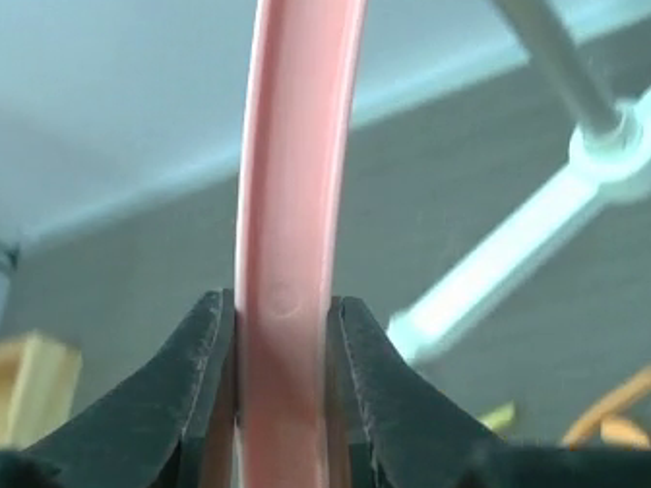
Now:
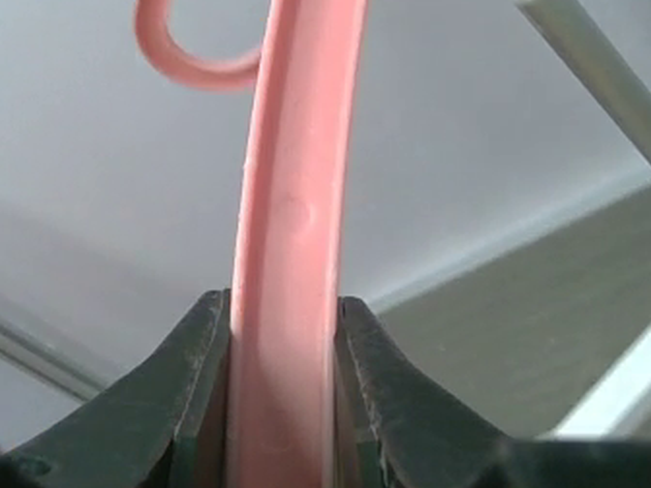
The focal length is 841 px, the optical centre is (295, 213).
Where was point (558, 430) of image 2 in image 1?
[412, 310]
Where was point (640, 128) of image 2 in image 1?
[525, 22]
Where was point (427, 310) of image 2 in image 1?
hidden
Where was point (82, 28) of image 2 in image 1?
out of view
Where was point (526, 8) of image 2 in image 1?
out of view
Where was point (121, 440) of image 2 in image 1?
on the gripper
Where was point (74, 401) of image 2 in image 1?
out of view
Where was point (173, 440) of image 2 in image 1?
on the gripper
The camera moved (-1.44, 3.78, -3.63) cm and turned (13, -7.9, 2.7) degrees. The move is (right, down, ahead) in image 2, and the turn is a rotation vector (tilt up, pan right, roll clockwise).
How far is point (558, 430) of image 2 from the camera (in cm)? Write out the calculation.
Same point in image 1: (412, 310)
Lens distortion: small
Corrected for the turn = (412, 310) rotated by (-13, 7.9, -2.7) degrees = (553, 510)
Shift in y = 510 - 430 = 80 px
Pixels from centre = 510 - 213 = 297 px
Depth = (focal length × move down - pixels from centre × move ahead) / shift = (841 × 3.78 - 297 × (-3.63)) / 80 = (3178.98 - (-1078.11)) / 80 = 4257.09 / 80 = 53.2 cm
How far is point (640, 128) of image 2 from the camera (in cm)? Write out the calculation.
Same point in image 1: (525, 22)
Lens distortion: small
Corrected for the turn = (525, 22) rotated by (-13, 7.9, -2.7) degrees = (642, 198)
Shift in y = 198 - 128 = 70 px
Pixels from centre = 198 - 213 = -15 px
Depth = (focal length × move down - pixels from centre × move ahead) / shift = (841 × 3.78 - (-15) × (-3.63)) / 70 = (3178.98 - 54.45) / 70 = 3124.53 / 70 = 44.6 cm
